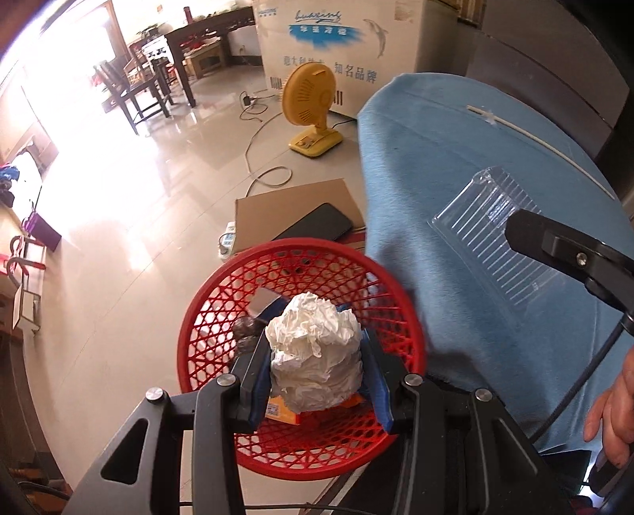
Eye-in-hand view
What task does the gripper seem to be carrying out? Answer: It is holding a crumpled wad over a red basket, either dropping it in or taking it out.
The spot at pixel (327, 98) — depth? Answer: 92.1 centimeters
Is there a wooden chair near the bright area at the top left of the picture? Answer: Yes, there is.
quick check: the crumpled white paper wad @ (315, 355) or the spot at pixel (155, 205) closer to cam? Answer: the crumpled white paper wad @ (315, 355)
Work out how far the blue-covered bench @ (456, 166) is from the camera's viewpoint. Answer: 22.7 centimeters
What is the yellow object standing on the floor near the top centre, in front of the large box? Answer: A small fan
